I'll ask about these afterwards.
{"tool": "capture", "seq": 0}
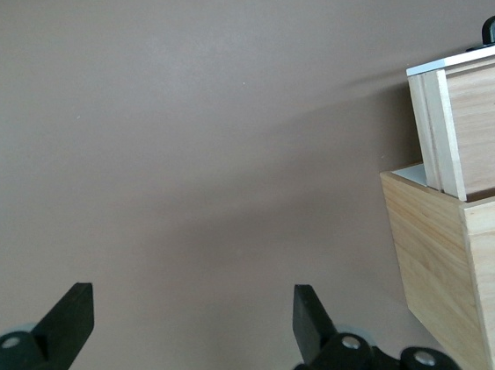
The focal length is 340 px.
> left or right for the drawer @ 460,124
Right
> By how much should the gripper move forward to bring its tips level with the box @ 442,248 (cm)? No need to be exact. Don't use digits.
Twenty-six centimetres
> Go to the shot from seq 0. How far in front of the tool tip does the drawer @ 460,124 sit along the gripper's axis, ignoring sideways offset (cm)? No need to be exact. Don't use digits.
Twenty-five centimetres
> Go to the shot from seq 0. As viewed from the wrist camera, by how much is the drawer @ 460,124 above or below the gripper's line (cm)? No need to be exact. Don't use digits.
Up nine centimetres
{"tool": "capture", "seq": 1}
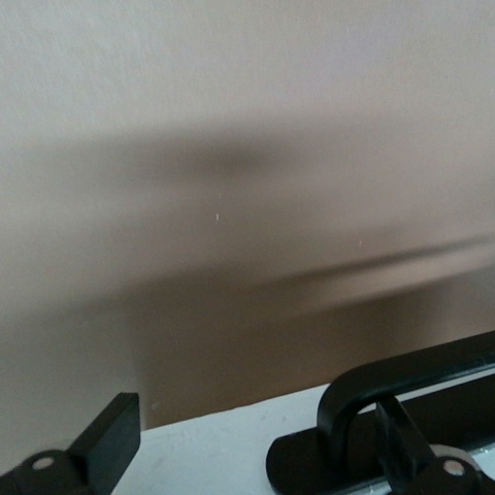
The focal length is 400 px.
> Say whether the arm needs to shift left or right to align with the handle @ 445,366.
Right
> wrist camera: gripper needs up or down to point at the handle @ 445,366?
Up
